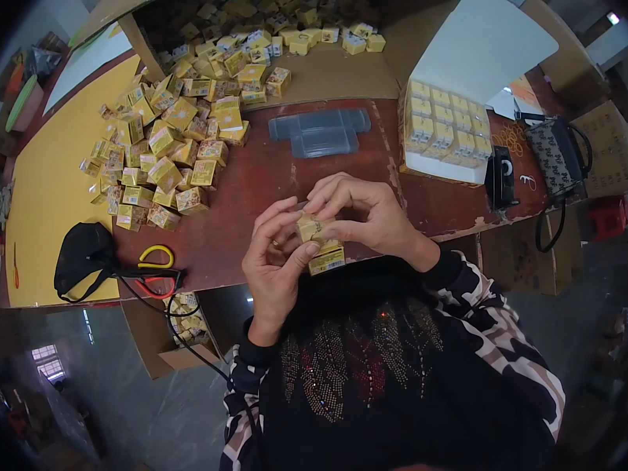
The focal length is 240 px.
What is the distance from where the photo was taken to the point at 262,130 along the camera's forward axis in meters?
0.454

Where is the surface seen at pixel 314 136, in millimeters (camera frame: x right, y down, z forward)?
(0, -186, 429)

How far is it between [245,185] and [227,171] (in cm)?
5.1

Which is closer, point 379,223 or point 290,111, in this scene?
point 379,223

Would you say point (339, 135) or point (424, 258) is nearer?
point (424, 258)

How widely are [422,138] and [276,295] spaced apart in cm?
37.8

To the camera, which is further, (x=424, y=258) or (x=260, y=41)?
(x=260, y=41)

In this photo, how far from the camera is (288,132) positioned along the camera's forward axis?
1.412 ft

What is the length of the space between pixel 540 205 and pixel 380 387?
0.693 m

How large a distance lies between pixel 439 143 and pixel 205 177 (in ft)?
1.476

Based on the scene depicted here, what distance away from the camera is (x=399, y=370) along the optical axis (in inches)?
8.31

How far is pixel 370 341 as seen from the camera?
0.835 ft

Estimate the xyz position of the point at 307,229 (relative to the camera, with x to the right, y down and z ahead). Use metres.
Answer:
(-0.007, -0.006, 0.271)

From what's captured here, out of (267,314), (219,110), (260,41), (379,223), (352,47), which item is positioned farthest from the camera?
(352,47)

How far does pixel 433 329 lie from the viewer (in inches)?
9.38

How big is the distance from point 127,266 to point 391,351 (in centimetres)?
51.7

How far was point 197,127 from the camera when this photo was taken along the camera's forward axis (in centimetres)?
36.9

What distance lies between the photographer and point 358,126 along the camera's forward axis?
44.1 centimetres

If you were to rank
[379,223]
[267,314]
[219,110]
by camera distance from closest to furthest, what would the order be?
[379,223] → [267,314] → [219,110]

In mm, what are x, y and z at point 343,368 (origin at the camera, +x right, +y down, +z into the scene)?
(31, 147, 235)

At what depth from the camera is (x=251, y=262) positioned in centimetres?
26.0

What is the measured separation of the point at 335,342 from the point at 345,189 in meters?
0.178

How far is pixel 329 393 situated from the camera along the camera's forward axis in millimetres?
213
